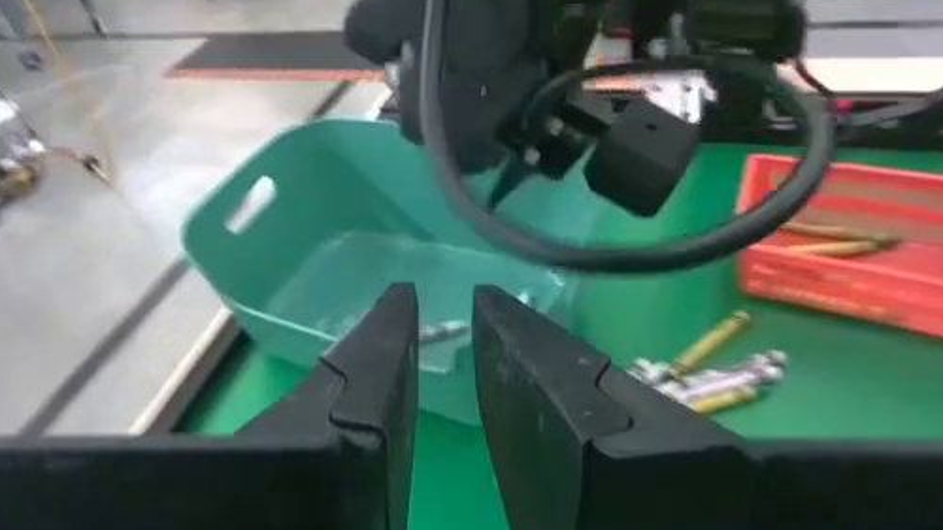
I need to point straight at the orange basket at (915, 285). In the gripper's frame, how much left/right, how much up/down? 0.314 metres right, then 0.120 metres down
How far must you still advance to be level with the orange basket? 0.238 metres
